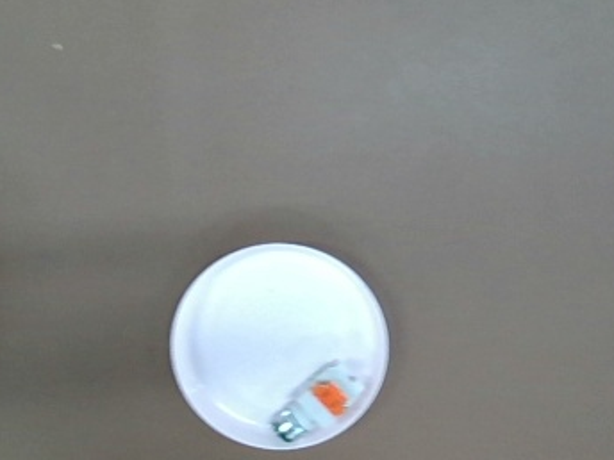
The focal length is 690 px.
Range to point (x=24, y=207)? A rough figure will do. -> Looks like 60 cm.
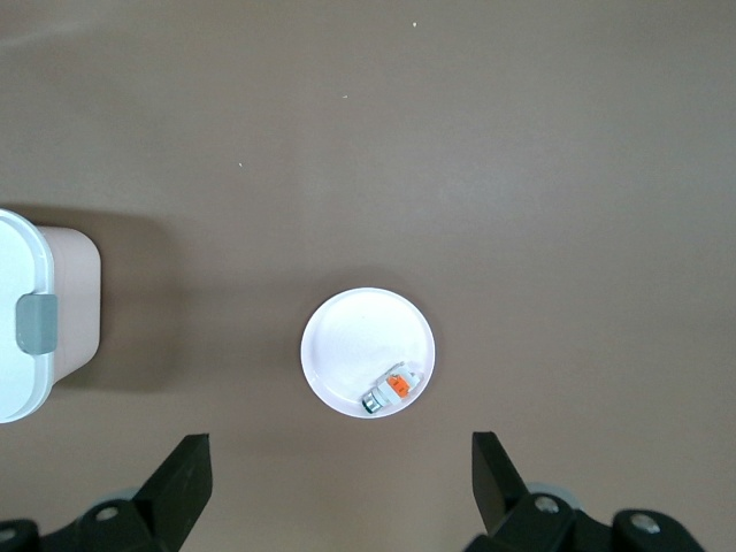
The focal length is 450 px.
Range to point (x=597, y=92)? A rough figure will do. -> Looks like 59 cm.
